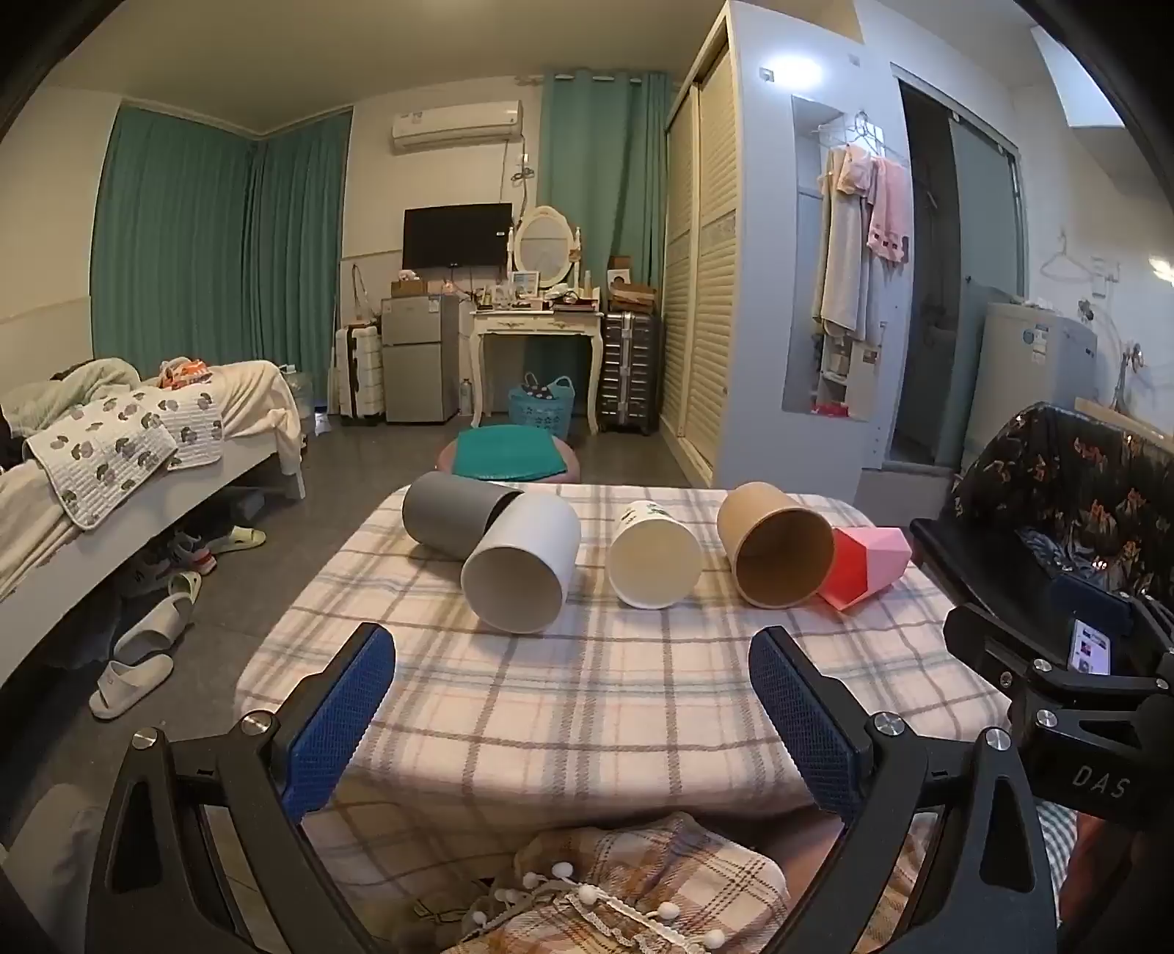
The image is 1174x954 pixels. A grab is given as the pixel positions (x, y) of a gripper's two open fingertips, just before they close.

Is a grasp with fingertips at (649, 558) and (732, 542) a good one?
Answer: No

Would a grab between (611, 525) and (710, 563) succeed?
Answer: Yes

